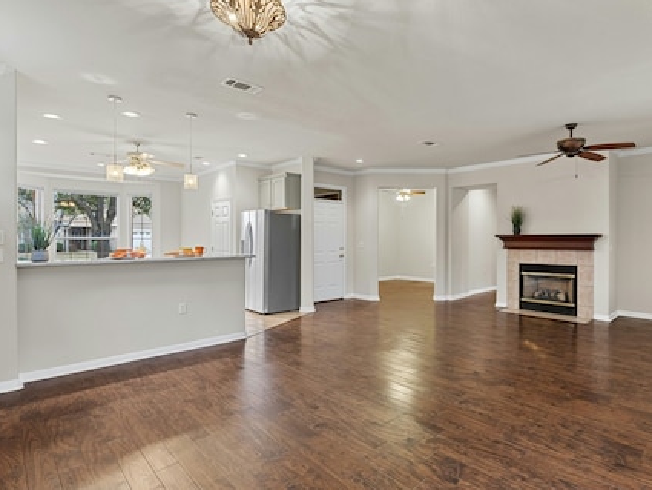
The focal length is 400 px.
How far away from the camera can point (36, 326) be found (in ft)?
12.8

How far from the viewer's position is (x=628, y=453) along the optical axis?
7.16 feet

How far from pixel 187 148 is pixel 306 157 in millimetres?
1874

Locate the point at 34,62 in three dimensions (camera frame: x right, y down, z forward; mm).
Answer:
(-2265, -1450, 3475)

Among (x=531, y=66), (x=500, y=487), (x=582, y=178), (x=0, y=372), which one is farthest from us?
(x=582, y=178)

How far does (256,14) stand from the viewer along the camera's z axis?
208 centimetres

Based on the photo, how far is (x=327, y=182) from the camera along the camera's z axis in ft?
26.2

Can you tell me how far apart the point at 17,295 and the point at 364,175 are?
5.91 meters

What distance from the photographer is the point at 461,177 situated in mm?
7722

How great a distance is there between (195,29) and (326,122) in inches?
86.8

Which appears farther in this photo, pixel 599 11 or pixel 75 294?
pixel 75 294

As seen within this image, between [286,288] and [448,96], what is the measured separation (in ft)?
14.1

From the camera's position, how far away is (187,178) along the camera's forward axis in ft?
17.5

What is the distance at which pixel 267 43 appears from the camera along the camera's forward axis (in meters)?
2.92

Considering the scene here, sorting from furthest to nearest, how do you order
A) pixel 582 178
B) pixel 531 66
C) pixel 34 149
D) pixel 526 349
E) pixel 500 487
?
pixel 34 149 → pixel 582 178 → pixel 526 349 → pixel 531 66 → pixel 500 487

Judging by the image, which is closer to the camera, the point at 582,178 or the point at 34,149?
the point at 582,178

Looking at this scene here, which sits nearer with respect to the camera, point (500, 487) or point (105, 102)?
point (500, 487)

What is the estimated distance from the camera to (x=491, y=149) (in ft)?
19.8

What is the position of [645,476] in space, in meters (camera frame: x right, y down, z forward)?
(1.72, 1.25, 1.96)

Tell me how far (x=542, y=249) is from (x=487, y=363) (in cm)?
327

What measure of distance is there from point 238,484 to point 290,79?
9.91ft

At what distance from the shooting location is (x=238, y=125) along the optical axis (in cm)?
518

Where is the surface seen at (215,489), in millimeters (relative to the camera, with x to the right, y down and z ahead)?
(-544, 1246, 2152)
